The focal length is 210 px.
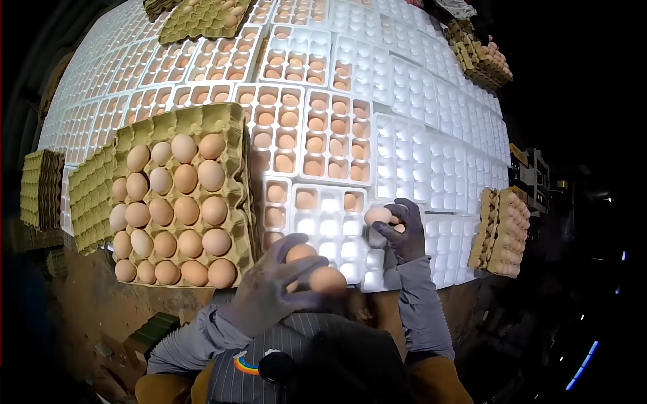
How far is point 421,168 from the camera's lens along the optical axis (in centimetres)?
54.4

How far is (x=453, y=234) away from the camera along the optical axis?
0.546 m

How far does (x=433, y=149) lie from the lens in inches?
21.59

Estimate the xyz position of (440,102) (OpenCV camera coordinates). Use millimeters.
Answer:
(438, -333, 563)

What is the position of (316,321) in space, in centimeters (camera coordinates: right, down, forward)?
(0.3, 17.7, 26.1)

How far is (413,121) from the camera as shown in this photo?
1.764 ft

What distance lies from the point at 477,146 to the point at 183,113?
2.953ft

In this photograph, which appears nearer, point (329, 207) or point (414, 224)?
point (414, 224)

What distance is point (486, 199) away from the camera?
563 mm

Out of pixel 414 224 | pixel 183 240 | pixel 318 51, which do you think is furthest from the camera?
pixel 318 51

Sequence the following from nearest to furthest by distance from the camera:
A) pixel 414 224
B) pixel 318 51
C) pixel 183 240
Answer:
pixel 183 240 < pixel 414 224 < pixel 318 51

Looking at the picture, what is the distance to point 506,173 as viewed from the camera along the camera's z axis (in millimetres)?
619

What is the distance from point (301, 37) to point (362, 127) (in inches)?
13.36

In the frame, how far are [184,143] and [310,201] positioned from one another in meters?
0.314

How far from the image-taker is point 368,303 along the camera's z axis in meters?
1.288

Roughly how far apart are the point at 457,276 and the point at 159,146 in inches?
34.66

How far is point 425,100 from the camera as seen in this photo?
0.554 meters

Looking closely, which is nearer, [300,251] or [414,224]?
[300,251]

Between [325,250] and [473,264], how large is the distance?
0.549 metres

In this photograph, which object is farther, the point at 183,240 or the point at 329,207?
the point at 329,207

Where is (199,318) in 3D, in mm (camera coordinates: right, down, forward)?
(-157, 163, 215)

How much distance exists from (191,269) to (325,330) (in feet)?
0.707

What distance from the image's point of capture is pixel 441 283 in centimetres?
53.6
